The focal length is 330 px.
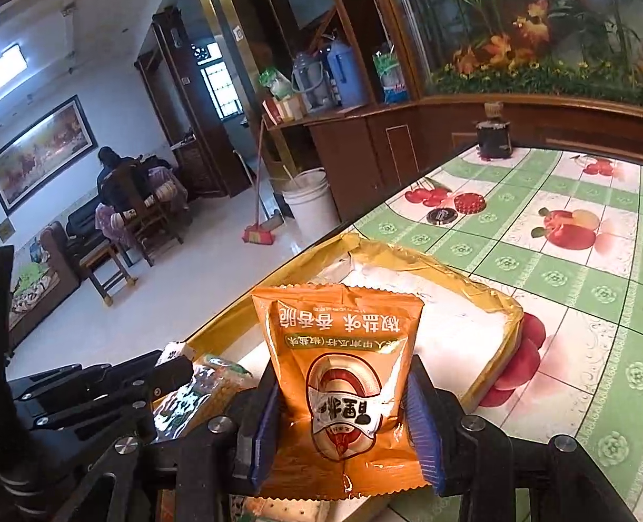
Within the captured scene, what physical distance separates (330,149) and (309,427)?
164.6 centimetres

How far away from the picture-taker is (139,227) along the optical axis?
9.628ft

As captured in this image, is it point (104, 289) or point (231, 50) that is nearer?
point (231, 50)

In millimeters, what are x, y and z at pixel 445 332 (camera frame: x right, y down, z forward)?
(92, 53, 224)

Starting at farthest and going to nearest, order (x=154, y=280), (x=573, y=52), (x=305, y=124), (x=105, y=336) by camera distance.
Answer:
1. (x=154, y=280)
2. (x=105, y=336)
3. (x=305, y=124)
4. (x=573, y=52)

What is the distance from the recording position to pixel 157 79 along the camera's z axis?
149.62 inches

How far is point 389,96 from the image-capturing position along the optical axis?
1326 mm

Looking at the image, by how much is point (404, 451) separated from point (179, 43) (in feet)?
13.376

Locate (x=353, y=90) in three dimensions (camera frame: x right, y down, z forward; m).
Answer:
(0.144, -0.844, 1.438)

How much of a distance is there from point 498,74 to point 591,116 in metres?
0.388

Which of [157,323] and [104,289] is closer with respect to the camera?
[157,323]

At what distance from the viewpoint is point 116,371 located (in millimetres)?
165

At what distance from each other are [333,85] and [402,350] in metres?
1.696

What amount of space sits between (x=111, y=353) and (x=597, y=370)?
7.911 ft

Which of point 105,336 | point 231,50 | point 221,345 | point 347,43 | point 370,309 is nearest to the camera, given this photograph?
point 370,309

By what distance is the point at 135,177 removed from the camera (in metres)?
2.607

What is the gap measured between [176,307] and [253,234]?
76.1 cm

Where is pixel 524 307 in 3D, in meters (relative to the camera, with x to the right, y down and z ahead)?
(0.158, 0.035, 0.216)

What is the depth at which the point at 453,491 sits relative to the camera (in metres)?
0.056

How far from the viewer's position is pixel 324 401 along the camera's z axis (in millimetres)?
95

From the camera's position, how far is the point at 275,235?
7.747ft

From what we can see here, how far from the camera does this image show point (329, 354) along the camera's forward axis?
0.320 feet

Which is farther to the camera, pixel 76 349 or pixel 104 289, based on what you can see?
pixel 104 289
